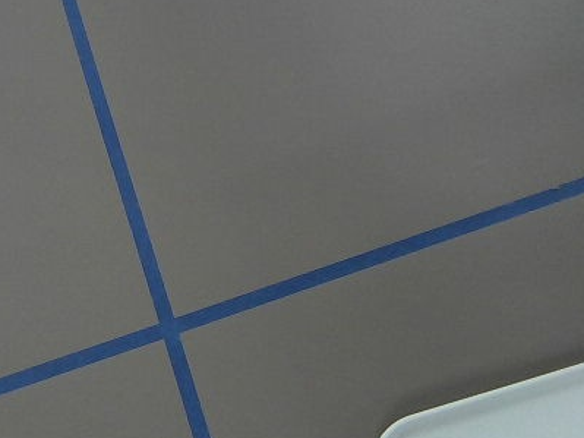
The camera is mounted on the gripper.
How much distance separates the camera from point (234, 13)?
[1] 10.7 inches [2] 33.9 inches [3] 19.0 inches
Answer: 3
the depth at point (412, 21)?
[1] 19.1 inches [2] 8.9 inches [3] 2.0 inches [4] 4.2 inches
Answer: 1
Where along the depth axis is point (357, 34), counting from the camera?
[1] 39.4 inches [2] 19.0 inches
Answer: 2
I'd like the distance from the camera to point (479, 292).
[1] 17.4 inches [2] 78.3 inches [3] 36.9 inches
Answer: 1
